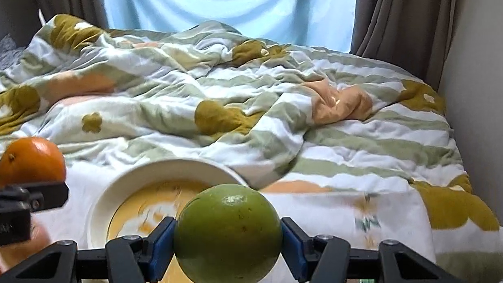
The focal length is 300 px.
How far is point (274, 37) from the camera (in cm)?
143.7
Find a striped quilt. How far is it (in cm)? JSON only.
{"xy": [301, 120], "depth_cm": 76.3}
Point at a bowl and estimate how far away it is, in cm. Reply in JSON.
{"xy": [193, 175], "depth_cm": 39.7}
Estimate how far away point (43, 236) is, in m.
0.291
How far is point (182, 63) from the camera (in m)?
1.022
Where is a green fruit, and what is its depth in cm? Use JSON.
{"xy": [226, 234], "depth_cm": 11.1}
